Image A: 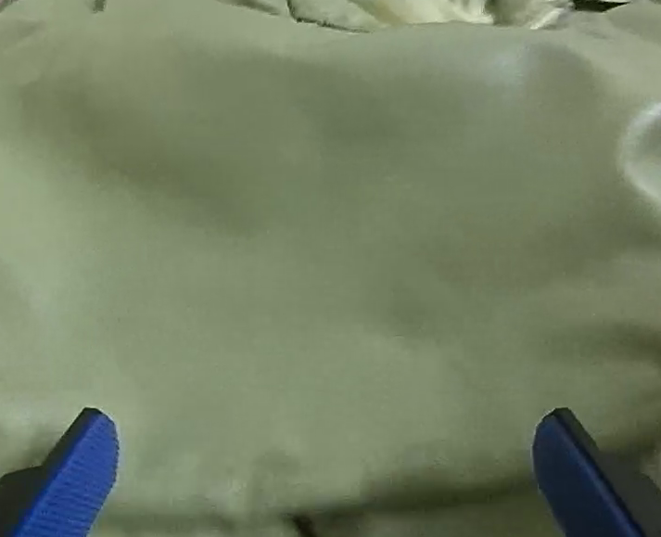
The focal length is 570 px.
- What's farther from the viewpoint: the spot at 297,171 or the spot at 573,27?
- The spot at 573,27 is the more distant one.
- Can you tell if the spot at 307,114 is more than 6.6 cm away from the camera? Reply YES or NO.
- YES
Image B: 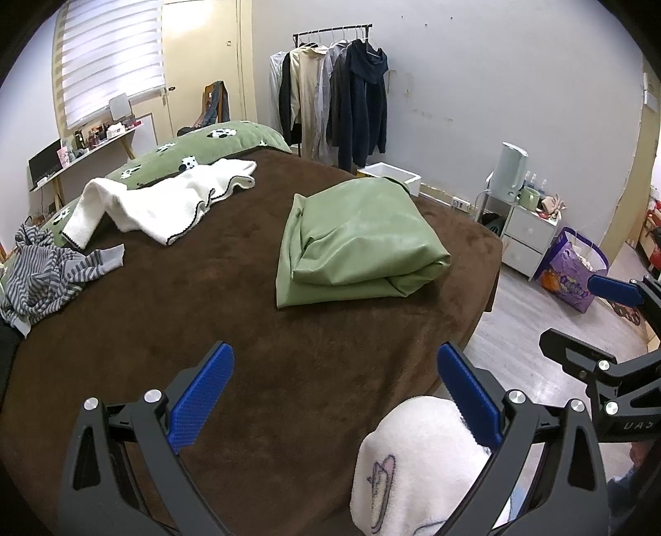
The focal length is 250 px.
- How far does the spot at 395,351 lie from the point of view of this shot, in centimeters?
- That's 33.6 cm.
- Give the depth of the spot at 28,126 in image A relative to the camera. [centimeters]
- Maybe 17.2 cm.
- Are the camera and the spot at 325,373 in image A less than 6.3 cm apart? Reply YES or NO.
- NO
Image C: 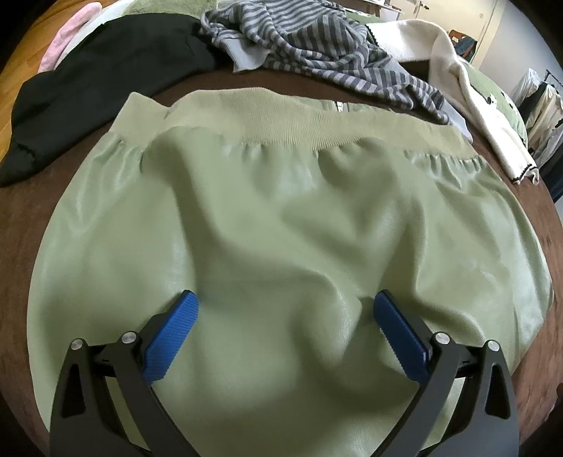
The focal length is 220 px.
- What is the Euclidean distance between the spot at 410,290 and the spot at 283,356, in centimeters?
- The distance is about 8.5 cm.
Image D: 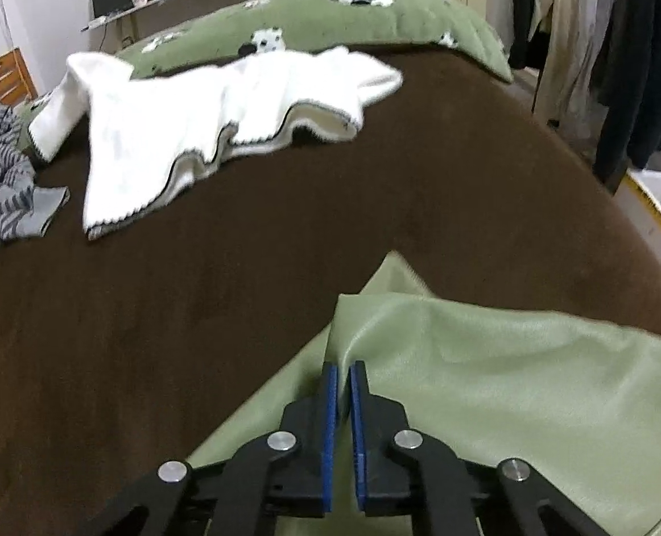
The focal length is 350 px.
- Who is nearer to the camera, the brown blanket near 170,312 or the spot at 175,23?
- The nearer one is the brown blanket near 170,312.
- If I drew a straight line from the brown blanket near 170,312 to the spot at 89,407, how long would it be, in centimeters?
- roughly 11.0 cm
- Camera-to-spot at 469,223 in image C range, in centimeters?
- I'd estimate 15.0 cm.
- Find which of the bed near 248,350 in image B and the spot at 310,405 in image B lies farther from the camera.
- The bed near 248,350 in image B, it's more distant.
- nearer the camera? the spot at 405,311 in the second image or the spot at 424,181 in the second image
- Should be the spot at 405,311 in the second image.
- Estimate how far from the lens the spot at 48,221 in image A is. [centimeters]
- I'd estimate 16.6 cm.
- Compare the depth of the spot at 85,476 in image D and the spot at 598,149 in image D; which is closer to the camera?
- Pretty sure it's the spot at 85,476 in image D.
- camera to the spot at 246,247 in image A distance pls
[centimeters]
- Roughly 16.4 cm from the viewpoint.
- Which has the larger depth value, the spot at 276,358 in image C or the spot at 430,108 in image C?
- The spot at 430,108 in image C is the more distant one.
